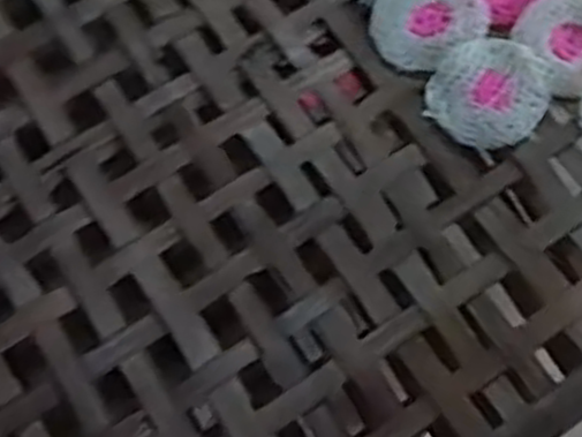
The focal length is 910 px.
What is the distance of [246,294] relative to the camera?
0.59 m

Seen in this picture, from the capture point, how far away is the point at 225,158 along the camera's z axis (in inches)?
24.26

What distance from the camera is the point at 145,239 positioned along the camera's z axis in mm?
610

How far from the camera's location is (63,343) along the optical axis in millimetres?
600

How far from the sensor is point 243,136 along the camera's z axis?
2.021 ft

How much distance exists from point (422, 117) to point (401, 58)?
4.4 cm

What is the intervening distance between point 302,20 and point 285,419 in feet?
0.87

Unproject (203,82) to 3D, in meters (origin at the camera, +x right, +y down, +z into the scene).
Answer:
(-0.057, -0.093, 0.633)

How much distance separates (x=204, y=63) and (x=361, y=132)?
119 millimetres

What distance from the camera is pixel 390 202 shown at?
0.59 metres

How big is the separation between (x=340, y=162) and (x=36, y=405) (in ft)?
0.76

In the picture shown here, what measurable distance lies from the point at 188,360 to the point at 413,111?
21.0 centimetres

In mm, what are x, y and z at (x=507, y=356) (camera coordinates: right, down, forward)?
(132, 84, 548)

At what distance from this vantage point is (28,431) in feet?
1.94

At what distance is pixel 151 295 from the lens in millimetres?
595

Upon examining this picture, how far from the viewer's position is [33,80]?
0.66m

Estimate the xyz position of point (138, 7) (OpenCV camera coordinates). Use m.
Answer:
(-0.104, -0.149, 0.658)

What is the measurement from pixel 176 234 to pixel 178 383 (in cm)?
9.4
